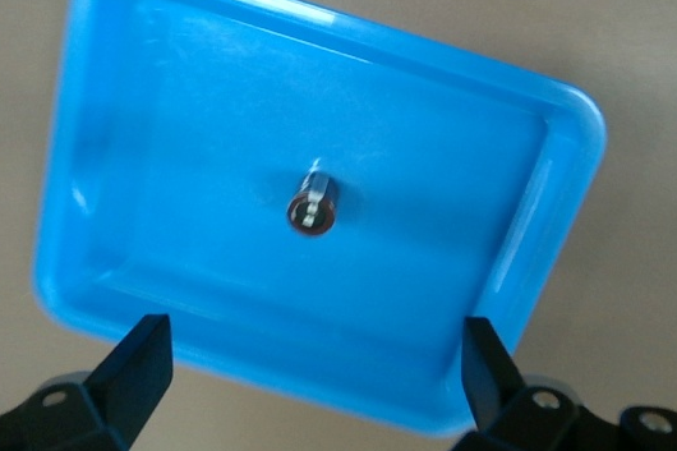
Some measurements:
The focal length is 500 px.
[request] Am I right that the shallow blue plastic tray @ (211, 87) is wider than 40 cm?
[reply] Nope
